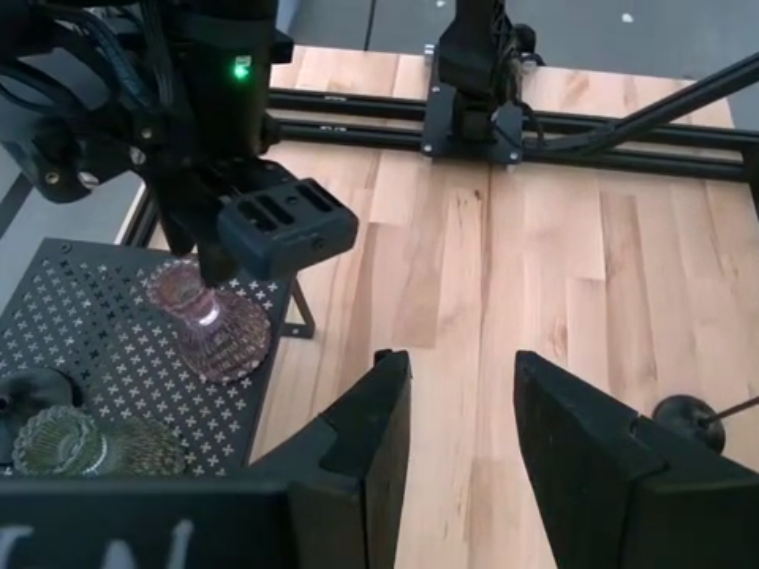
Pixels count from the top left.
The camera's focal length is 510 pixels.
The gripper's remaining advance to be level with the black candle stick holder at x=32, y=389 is 21.3 centimetres.
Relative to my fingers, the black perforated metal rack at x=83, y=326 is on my left.
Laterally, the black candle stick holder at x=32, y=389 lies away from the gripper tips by 28.2 centimetres to the left.
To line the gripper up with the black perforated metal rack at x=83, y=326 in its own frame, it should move 27.2 centimetres to the left and 10.6 centimetres down.
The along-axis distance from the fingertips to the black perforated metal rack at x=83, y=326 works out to 26.4 centimetres.
